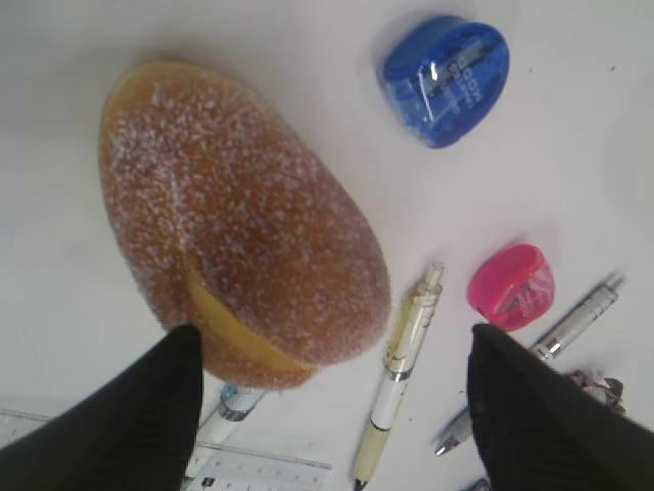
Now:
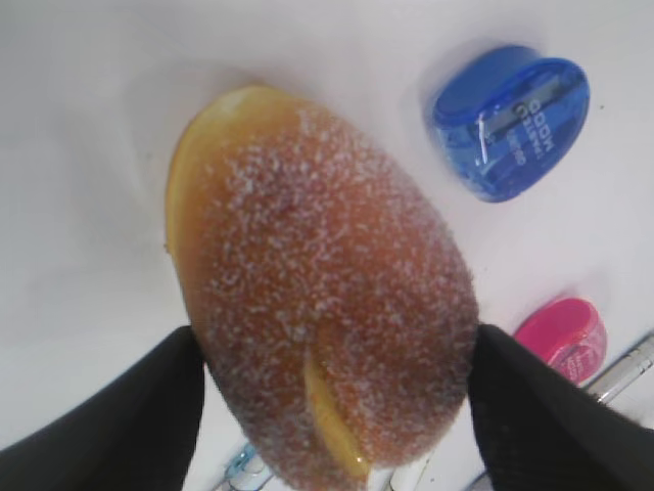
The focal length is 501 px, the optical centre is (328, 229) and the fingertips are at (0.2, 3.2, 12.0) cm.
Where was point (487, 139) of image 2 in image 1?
[430, 93]
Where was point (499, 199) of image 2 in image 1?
[441, 146]
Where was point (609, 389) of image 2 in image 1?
[566, 334]
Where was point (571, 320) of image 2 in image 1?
[520, 262]
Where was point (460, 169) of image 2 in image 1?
[409, 119]
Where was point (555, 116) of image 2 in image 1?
[482, 72]
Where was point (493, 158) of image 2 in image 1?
[434, 108]
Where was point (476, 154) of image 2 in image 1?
[419, 104]
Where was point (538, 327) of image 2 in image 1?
[492, 270]
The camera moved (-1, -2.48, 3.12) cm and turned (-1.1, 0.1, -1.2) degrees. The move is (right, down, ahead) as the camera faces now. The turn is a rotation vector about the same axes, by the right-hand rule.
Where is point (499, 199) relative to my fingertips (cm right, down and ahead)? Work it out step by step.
Match in image 1: (441, 146)
Lens distortion: small
Without the rotation = (441, 146) rotated by (1.1, -0.1, 1.2) degrees = (442, 139)
Shift in y = 139 - 199 = -60 px
Pixels from centre = 139 - 229 = -90 px
Depth = (focal length * move down - pixels from centre * move ahead) / shift = (501 * (-2.48) - (-90) * 3.12) / (-60) = (-1242.48 - (-280.8)) / (-60) = -961.68 / (-60) = 16.0 cm
Right of the camera = (x - centre x) * depth / focal length = (499 - 328) * 16.0 / 501 = 5.5 cm
Down from the camera = (y - centre y) * depth / focal length = (199 - 229) * 16.0 / 501 = -1.0 cm
From the fingertips = (right, down, depth) - fingertips = (5.5, -1.0, 16.0) - (0.2, 3.2, 12.0) = (5.3, -4.2, 4.0) cm
Between the fingers? no
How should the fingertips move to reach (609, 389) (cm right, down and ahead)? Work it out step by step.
Match in image 1: (566, 334)
Lens distortion: small
Without the rotation = (566, 334) rotated by (1.1, -0.1, 1.2) degrees = (562, 329)
Shift in y = 329 - 389 = -60 px
Pixels from centre = 329 - 229 = 100 px
Depth = (focal length * move down - pixels from centre * move ahead) / shift = (501 * (-2.48) - 100 * 3.12) / (-60) = (-1242.48 - 312) / (-60) = -1554.48 / (-60) = 25.9 cm
Right of the camera ~ 14.4 cm
Down from the camera ~ 8.1 cm
From the fingertips = (right, down, depth) - fingertips = (14.4, 8.1, 25.9) - (0.2, 3.2, 12.0) = (14.2, 4.9, 13.9) cm
Between the fingers? no
